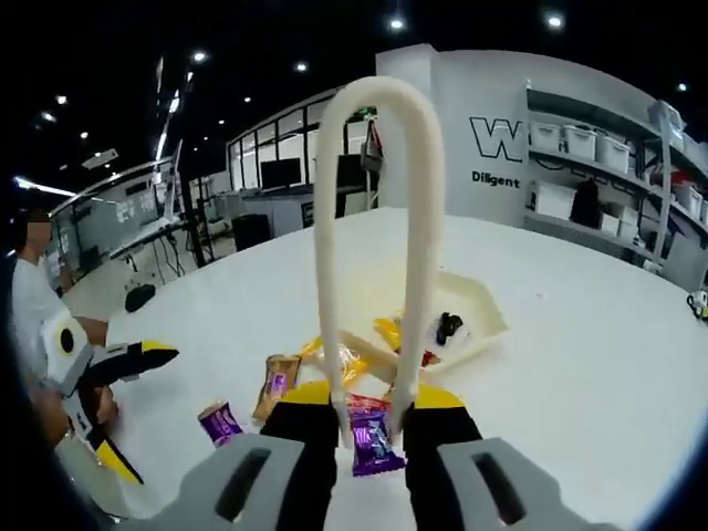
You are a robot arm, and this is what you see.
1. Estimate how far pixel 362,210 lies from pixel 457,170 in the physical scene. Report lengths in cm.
117.5
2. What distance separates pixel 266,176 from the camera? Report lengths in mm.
2369
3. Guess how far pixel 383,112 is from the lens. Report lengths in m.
2.139
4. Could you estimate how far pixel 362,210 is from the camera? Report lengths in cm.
259.5
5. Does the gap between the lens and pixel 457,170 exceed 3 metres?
Nope.
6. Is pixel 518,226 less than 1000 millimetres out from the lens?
Nope.
